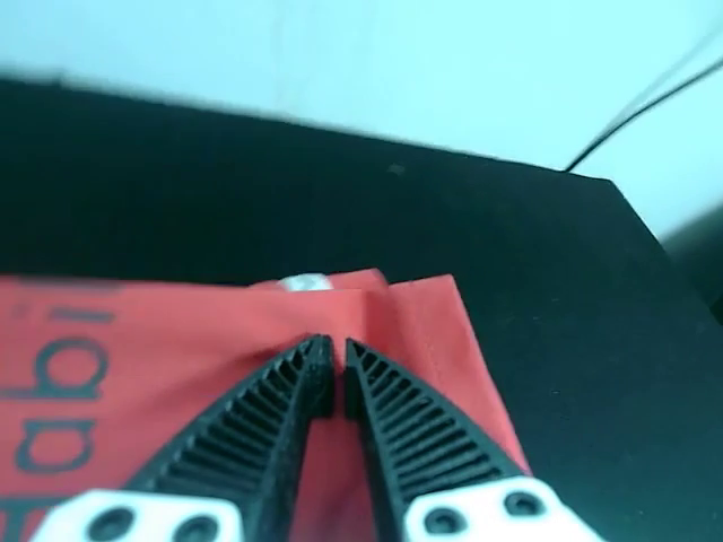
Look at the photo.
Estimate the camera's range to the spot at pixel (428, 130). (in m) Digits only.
0.285

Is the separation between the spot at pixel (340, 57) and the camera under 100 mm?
no

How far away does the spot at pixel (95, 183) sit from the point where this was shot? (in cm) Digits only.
18.2

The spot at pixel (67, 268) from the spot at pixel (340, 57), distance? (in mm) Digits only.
146

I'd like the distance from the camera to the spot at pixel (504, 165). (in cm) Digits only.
29.7

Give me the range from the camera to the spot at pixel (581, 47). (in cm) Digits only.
26.5

